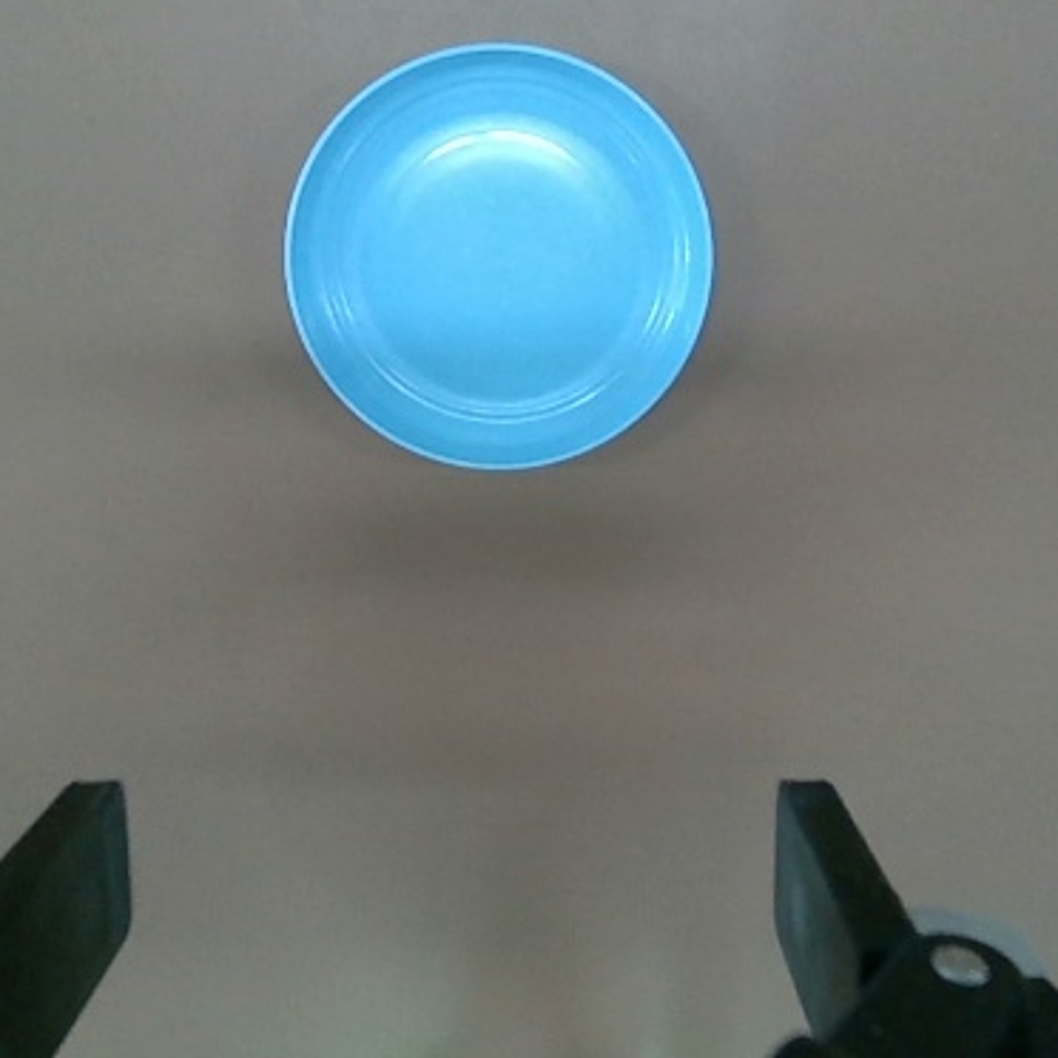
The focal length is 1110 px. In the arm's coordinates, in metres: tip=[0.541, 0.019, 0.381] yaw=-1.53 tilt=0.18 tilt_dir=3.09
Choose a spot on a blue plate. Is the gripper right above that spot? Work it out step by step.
Blue plate: at (499, 254)
Where the gripper would land: (513, 310)
Error right in the picture: about -0.007 m
Error up in the picture: about 0.027 m
Picture right, in the arm's axes = (cos(yaw), sin(yaw)) = (cos(-1.53), sin(-1.53)) = (0.041, -0.999)
Picture up, in the arm's axes = (-sin(yaw), cos(yaw)) = (0.999, 0.041)
Move = error right * picture right + error up * picture up = -0.007 * (0.041, -0.999) + 0.027 * (0.999, 0.041) = (0.027, 0.008) m
Target = tip + move = (0.541, 0.019) + (0.027, 0.008) = (0.568, 0.027) m
Distance to move = sqrt(0.027^2 + 0.008^2) = 0.028 m
Lined up (within 0.02 m)? 0.028 >= 0.02, so no
